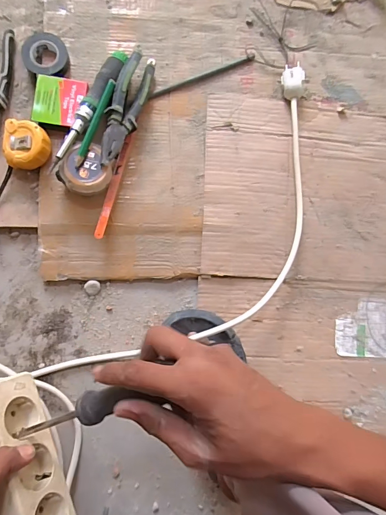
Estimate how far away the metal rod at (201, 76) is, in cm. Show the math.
Edge pixels: (148, 99), (254, 55)
True span across the line of sight: about 18.7 cm
Span in the image = sqrt((254 - 148)^2 + (99 - 55)^2) = 115 px
Focal length: about 350 px
Depth = focal length * true span / span in the image = 350 * 18.7 / 115 = 56.9 cm
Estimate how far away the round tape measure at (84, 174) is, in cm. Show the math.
Edge pixels: (55, 171), (112, 171)
True span across the line of sight: about 8.5 cm
Span in the image = 112 - 55 = 57 px
Depth = focal length * true span / span in the image = 350 * 8.5 / 57 = 52.2 cm
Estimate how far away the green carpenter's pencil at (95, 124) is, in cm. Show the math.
Edge pixels: (113, 80), (76, 168)
True span across the line of sight: about 13.8 cm
Span in the image = sqrt((113 - 76)^2 + (168 - 80)^2) = 95 px
Depth = focal length * true span / span in the image = 350 * 13.8 / 95 = 50.8 cm
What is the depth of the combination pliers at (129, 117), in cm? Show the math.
Edge pixels: (141, 55), (101, 164)
True span across the line of sight: about 17.5 cm
Span in the image = sqrt((141 - 101)^2 + (164 - 55)^2) = 116 px
Depth = focal length * true span / span in the image = 350 * 17.5 / 116 = 52.8 cm
